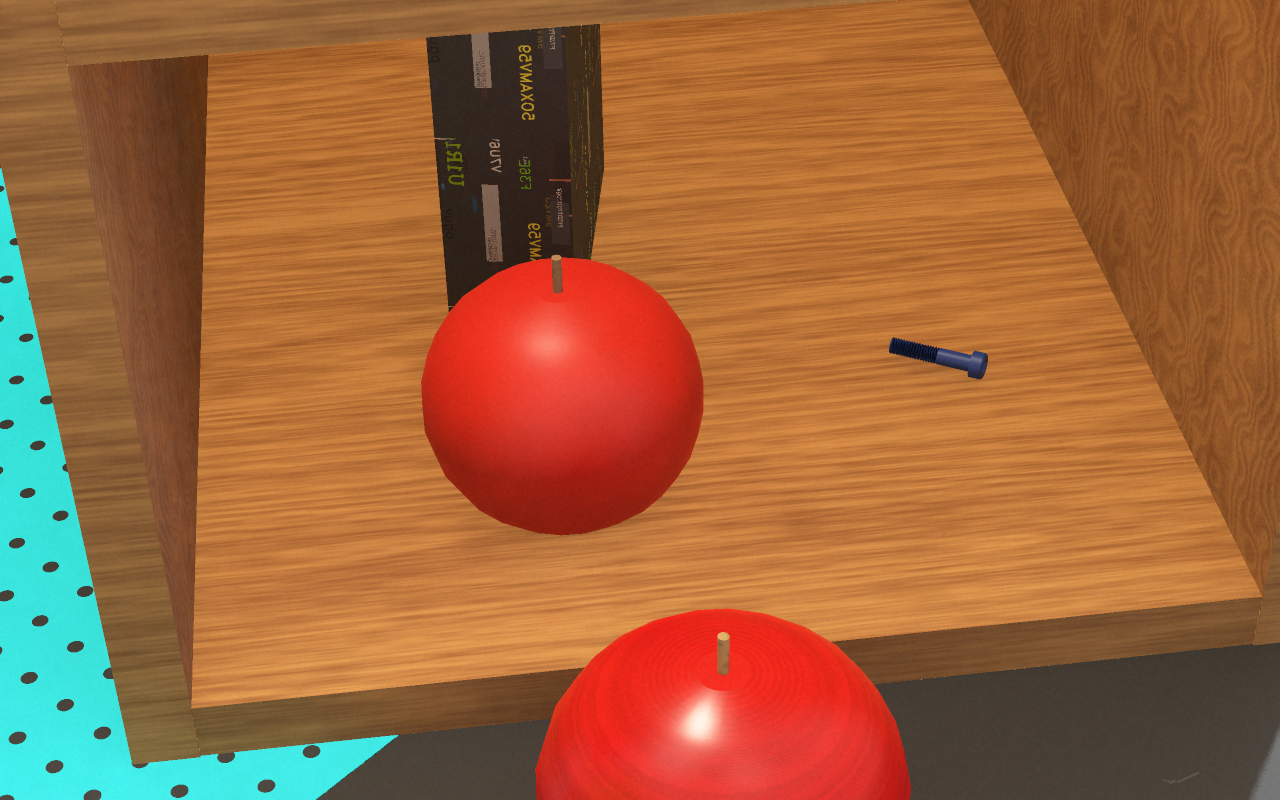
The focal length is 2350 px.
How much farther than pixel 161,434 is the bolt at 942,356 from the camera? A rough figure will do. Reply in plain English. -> Estimated 11 cm.
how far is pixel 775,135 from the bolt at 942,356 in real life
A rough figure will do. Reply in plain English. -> ~13 cm
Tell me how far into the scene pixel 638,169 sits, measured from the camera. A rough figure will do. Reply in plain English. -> The camera is 76 cm from pixel 638,169.
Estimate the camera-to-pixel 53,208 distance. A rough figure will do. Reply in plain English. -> 48 cm from the camera.
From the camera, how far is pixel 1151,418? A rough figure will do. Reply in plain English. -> About 66 cm.
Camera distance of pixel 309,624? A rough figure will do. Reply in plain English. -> Roughly 60 cm from the viewpoint.
